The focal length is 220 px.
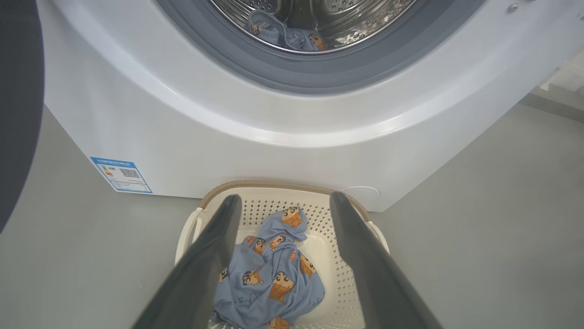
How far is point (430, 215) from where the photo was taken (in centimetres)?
56.7

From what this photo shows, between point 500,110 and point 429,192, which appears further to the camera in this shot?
point 429,192

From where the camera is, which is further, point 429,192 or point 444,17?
point 429,192

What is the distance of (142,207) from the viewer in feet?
1.408

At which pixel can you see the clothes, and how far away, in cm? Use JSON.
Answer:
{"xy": [273, 274], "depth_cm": 36.2}

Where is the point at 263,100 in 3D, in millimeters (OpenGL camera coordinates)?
(-34, 72, -282)

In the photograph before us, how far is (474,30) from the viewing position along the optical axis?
22.0 centimetres

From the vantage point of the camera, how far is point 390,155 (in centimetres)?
34.7

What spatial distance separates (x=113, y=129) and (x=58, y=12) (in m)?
0.143

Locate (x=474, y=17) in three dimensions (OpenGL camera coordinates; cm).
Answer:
(18.2, 13.9, -21.0)

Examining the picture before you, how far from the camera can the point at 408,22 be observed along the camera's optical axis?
0.250 metres

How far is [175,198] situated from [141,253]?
114mm

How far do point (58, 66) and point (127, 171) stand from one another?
19.0 centimetres

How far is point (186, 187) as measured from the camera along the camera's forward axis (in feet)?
1.332

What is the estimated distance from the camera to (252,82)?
26.3 centimetres

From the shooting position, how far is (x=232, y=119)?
0.299 meters

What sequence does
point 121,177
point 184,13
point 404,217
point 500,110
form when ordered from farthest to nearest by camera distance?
point 404,217 > point 121,177 > point 500,110 > point 184,13

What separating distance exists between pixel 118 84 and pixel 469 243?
76.0cm
